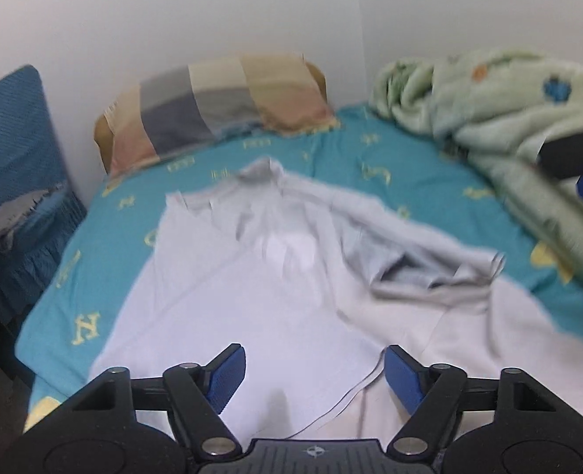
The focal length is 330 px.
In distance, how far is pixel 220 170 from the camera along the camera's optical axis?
67.4 cm

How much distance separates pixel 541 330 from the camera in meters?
0.21

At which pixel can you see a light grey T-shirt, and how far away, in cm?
(269,309), 26.9 cm

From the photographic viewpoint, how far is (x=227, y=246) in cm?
36.7

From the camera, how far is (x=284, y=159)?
67.7 cm

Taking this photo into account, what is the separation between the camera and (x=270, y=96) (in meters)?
0.96

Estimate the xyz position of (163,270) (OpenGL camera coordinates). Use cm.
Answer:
(-14.6, -3.5, -35.5)

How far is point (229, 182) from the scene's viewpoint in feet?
1.77

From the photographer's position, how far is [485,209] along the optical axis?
0.43 metres

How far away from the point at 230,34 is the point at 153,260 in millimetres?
1031

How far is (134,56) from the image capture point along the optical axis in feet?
3.14

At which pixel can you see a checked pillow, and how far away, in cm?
(220,102), 92.0 cm

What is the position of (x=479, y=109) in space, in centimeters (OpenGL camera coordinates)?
(29.4, 21.5, -44.2)

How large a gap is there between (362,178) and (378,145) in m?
0.20

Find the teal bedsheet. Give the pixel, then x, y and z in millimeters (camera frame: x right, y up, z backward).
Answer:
(400, 164), at (208, 145, -606)

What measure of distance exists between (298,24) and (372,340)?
1.28 meters

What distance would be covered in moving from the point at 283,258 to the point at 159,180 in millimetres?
494

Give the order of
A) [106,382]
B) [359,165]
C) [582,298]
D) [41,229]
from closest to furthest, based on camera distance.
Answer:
[106,382]
[582,298]
[359,165]
[41,229]

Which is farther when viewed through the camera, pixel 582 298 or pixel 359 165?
pixel 359 165

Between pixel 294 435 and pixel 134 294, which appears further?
pixel 134 294
